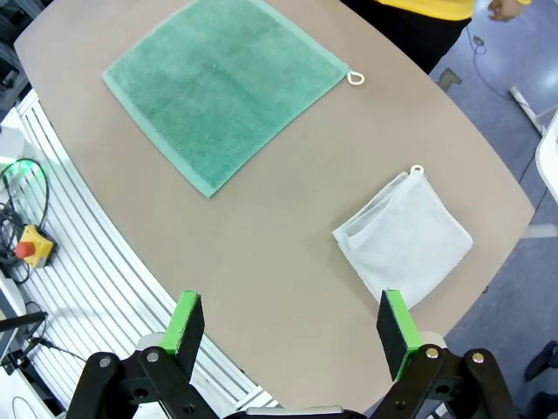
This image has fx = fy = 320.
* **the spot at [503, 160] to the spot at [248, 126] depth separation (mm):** 894
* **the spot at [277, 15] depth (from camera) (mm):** 530
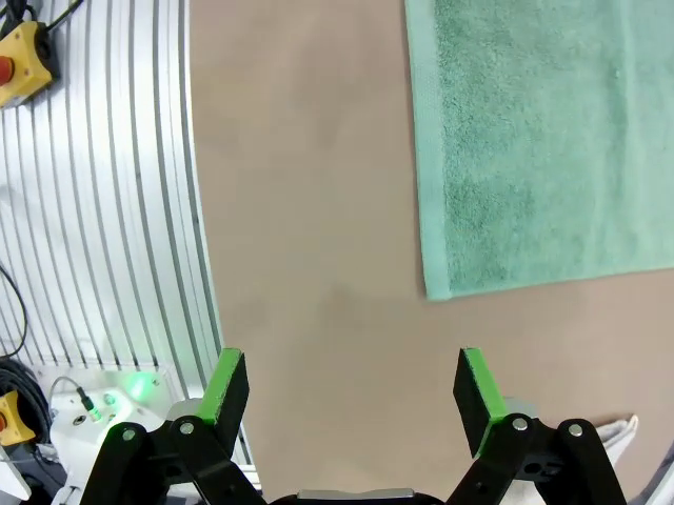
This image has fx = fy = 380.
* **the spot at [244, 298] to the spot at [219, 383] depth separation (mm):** 150
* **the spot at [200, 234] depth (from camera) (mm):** 383
